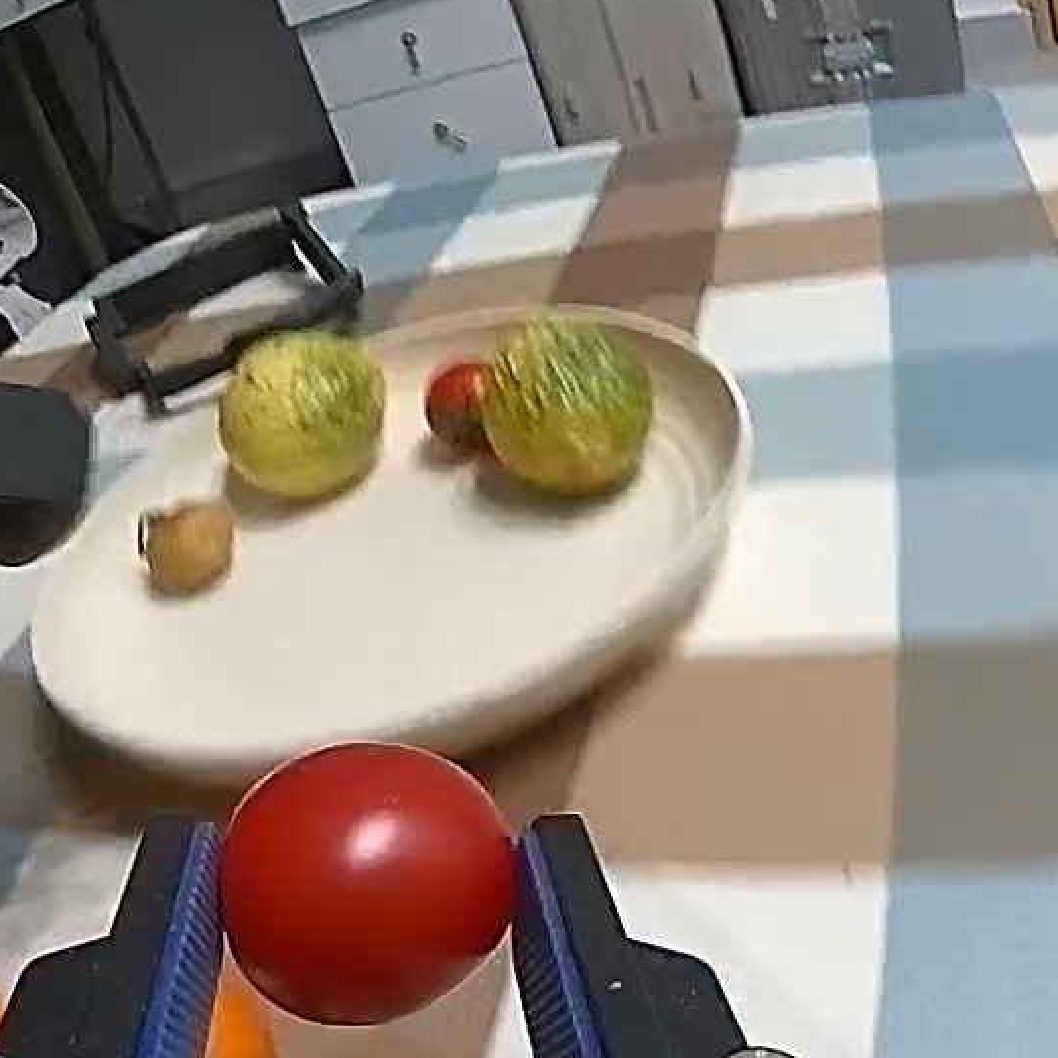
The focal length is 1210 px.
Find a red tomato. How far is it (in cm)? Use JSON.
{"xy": [365, 865], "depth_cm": 11.8}
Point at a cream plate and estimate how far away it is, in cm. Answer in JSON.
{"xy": [442, 607], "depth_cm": 32.3}
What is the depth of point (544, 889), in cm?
11.0
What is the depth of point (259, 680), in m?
0.32
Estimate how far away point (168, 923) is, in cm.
10.3
